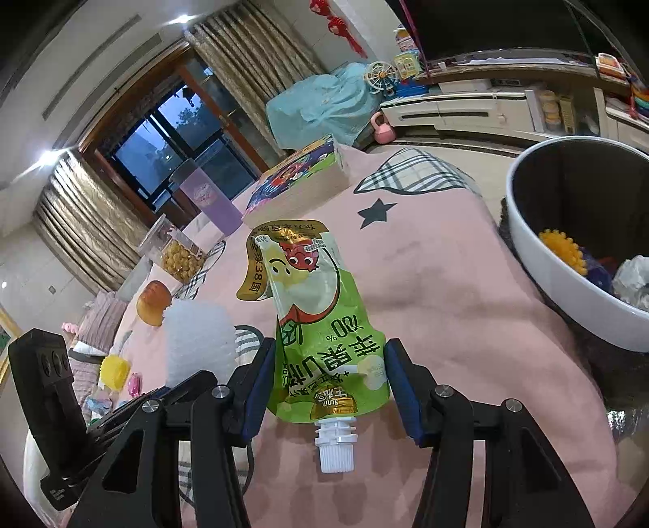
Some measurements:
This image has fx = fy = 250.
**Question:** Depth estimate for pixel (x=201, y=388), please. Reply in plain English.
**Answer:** 147 mm or so.

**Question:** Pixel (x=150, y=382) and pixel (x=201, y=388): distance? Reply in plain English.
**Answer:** About 280 mm.

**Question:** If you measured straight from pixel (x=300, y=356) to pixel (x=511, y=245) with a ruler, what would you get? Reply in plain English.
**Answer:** It comes to 150 mm.

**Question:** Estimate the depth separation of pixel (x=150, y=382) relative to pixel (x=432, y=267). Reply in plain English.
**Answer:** Something like 139 mm.

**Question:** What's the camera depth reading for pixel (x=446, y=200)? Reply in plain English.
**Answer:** About 206 mm from the camera.

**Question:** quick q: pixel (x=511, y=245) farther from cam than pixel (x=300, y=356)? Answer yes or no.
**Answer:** Yes.

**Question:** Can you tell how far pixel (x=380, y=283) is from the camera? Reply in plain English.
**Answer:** Its depth is about 191 mm.

